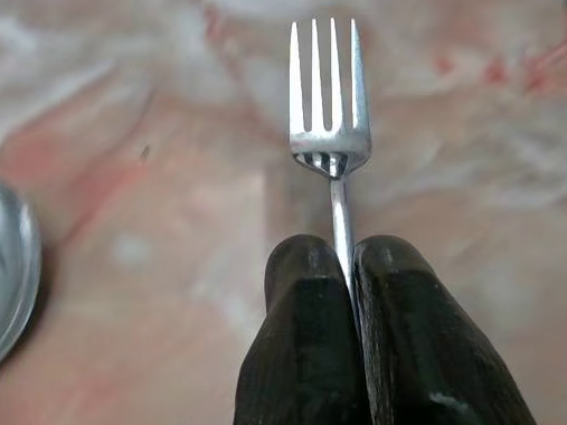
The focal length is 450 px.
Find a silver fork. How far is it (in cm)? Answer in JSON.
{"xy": [340, 149], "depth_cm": 12.9}
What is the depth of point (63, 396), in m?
0.11
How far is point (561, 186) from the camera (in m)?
0.14
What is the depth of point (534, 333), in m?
0.11
